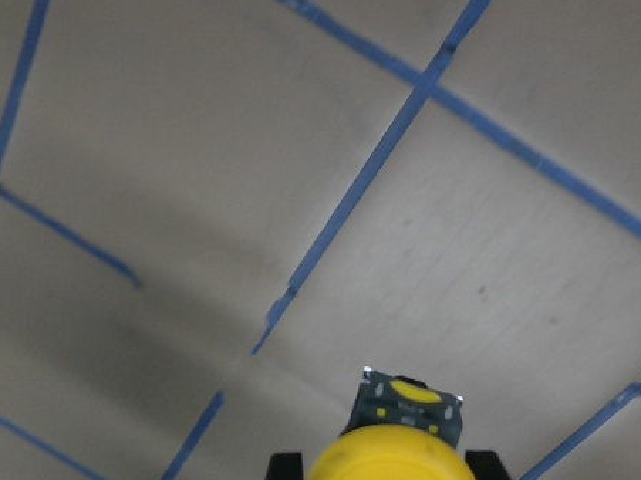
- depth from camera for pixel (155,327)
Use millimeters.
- I'd estimate 536 millimeters.
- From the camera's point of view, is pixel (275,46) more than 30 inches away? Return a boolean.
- false
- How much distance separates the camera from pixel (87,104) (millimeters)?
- Close to 458 millimeters.
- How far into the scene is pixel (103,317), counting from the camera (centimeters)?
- Roughly 54.6 centimeters.
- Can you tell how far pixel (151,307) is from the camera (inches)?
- Roughly 20.8 inches from the viewpoint.
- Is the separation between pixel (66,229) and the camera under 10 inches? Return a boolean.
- false
